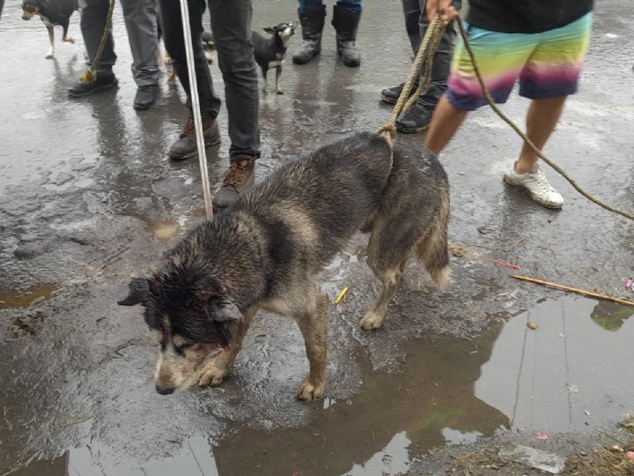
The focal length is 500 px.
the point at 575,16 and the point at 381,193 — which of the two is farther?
the point at 575,16

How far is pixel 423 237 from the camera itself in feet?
9.55

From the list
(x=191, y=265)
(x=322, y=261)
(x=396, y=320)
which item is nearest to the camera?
(x=191, y=265)

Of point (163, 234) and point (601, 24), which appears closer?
point (163, 234)

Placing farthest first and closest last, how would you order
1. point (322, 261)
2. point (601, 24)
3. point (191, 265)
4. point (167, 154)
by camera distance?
point (601, 24) → point (167, 154) → point (322, 261) → point (191, 265)

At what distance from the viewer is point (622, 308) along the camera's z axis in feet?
10.7

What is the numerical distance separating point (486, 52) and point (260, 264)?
2.24m

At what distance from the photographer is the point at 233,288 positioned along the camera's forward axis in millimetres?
2118

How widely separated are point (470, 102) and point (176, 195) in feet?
7.73

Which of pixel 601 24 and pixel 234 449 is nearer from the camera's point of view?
pixel 234 449

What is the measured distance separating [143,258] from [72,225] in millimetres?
703

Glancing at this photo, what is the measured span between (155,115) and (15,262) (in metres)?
2.49

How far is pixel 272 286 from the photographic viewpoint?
7.66ft

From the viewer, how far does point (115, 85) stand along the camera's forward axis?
580 centimetres

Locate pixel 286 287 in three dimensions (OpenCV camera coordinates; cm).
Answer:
(-15, 24, 236)

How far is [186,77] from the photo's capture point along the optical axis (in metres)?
4.40

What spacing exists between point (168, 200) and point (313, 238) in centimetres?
190

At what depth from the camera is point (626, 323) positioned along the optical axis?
10.3 feet

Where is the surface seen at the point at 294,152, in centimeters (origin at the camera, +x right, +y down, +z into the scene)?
(-22, -82, 473)

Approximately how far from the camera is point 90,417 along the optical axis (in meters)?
2.39

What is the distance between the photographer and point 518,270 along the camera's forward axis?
11.6 feet

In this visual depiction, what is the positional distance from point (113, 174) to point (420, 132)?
3012 millimetres

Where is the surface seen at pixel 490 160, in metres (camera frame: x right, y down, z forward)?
(1.60, -0.71, 4.74)
